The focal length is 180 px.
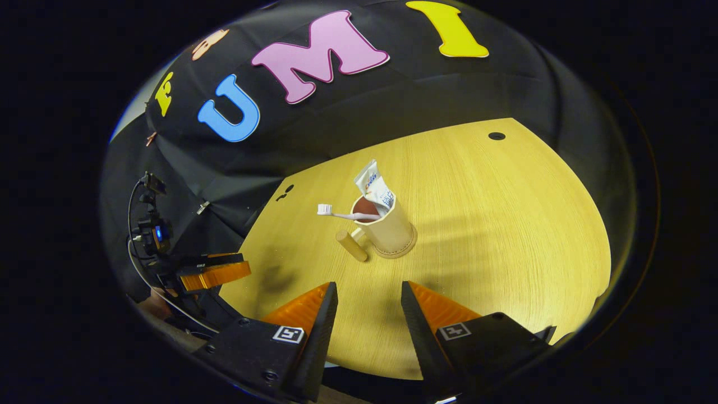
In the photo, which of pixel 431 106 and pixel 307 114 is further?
pixel 307 114

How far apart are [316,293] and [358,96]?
1.942ft

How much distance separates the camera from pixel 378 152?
0.64 m

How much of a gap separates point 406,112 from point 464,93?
0.22 meters

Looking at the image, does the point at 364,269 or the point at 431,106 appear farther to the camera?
the point at 431,106

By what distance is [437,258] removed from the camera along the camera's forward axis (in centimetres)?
27.7

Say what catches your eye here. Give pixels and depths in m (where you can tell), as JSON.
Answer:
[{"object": "cup", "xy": [390, 229], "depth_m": 0.281}, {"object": "toothbrush", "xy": [343, 213]}, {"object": "toothpaste", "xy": [374, 186], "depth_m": 0.264}, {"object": "counter", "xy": [504, 236], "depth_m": 0.229}, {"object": "round coaster", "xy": [405, 246], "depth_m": 0.321}]

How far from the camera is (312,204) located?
2.008ft

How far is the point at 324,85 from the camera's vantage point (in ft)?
1.43

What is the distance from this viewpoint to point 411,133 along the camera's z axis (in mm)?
593

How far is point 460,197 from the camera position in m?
0.34

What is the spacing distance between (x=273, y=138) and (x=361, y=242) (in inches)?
23.99

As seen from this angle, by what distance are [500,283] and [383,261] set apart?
22.1cm

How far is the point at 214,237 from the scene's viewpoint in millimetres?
870

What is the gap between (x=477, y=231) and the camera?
0.27m

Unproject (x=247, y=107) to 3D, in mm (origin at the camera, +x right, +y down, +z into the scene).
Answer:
(-429, -429, 485)

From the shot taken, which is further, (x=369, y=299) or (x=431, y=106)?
(x=431, y=106)

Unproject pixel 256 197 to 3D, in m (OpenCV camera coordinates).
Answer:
(-0.603, -0.058, 0.920)
